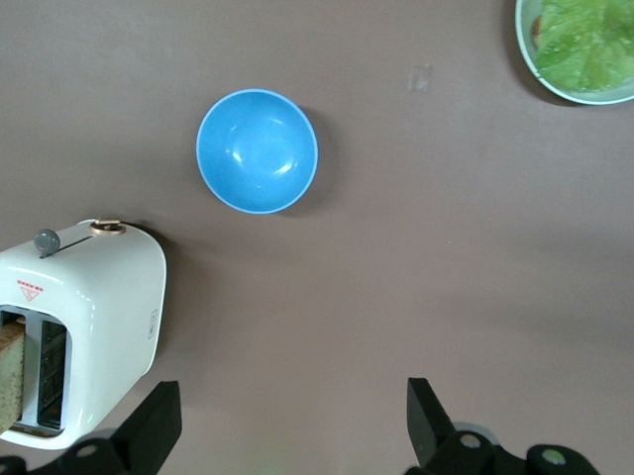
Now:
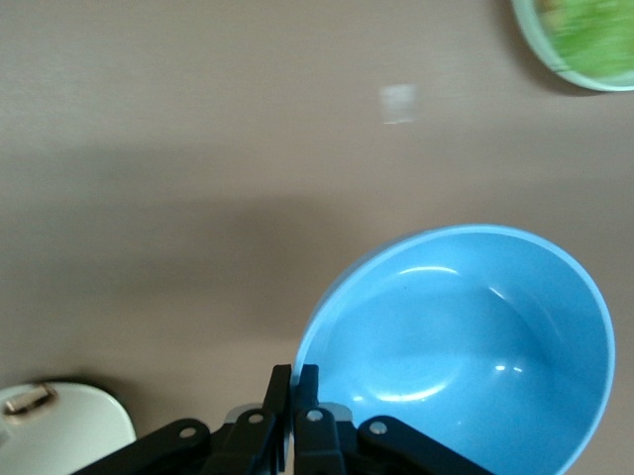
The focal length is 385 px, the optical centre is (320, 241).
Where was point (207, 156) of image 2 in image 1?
[277, 83]
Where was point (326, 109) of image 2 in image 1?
[368, 69]
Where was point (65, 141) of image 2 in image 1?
[186, 49]
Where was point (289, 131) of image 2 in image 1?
[338, 78]
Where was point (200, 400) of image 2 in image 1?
[219, 270]
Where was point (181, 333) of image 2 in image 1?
[221, 212]
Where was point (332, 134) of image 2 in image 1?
[368, 88]
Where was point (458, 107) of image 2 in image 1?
[462, 90]
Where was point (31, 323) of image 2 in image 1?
[120, 175]
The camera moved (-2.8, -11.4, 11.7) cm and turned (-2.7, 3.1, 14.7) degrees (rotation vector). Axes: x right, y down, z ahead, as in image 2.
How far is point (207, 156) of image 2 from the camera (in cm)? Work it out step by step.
Match in image 1: (277, 83)
Lens distortion: small
With the camera's turn undone = (277, 83) rotated by (2.7, -3.1, -14.7) degrees = (213, 79)
Parallax in y = 79 - 156 = -77 px
Pixels from centre = 79 - 241 = -162 px
Depth = (focal length * move down - pixels from centre * move ahead) / parallax = (385 * (-11.4) - (-162) * 11.7) / (-77) = (-4389 - (-1895.4)) / (-77) = -2493.6 / (-77) = 32.4 cm
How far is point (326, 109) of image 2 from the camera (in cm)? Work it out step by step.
Match in image 1: (368, 69)
Lens distortion: small
With the camera's turn undone = (368, 69) rotated by (2.7, -3.1, -14.7) degrees = (300, 43)
Parallax in y = 43 - 109 = -66 px
Pixels from centre = 43 - 241 = -198 px
Depth = (focal length * move down - pixels from centre * move ahead) / parallax = (385 * (-11.4) - (-198) * 11.7) / (-66) = (-4389 - (-2316.6)) / (-66) = -2072.4 / (-66) = 31.4 cm
